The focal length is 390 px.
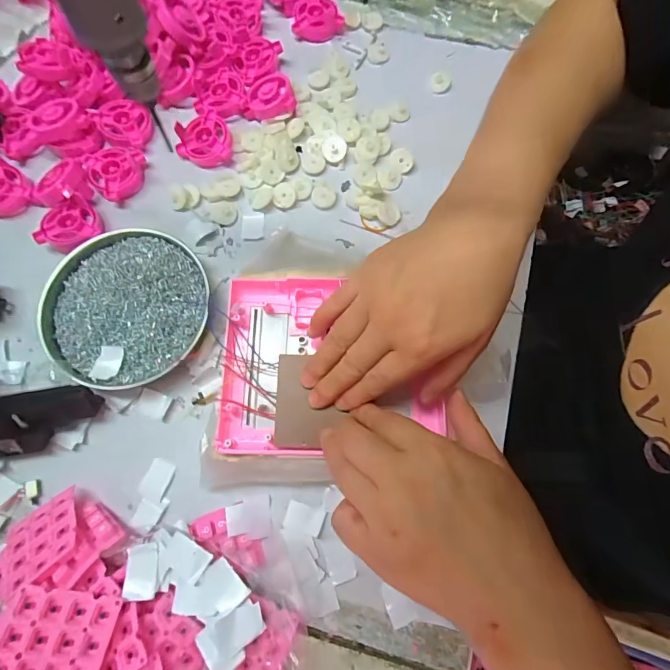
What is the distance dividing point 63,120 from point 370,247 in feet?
0.994

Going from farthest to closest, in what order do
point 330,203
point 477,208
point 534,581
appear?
point 330,203 > point 477,208 > point 534,581

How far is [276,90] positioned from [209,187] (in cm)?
12.2

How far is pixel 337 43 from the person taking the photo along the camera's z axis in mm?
429

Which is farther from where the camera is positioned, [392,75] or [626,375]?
[392,75]

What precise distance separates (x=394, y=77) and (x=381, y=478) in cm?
40.9

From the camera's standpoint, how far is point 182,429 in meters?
0.320

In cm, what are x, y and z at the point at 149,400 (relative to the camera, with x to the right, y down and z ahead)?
(-15.3, 5.4, 32.5)

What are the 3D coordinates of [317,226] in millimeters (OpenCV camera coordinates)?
(-16, -102, 372)

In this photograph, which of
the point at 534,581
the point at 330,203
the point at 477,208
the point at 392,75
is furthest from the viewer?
the point at 392,75

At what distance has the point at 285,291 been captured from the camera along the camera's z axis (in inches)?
12.33

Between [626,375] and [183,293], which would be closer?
[626,375]

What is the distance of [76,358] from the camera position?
0.322 m

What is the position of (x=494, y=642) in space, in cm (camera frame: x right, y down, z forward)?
(7.1, 13.7, 17.6)

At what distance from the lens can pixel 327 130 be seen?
1.258ft

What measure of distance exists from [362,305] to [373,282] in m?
0.016

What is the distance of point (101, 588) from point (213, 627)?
0.255 feet

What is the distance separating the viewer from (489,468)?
211 millimetres

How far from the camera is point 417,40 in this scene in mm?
432

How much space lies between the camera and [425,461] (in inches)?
8.24

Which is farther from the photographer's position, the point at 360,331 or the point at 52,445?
the point at 52,445

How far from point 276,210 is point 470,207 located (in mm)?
201

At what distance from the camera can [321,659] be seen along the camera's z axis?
0.268 metres
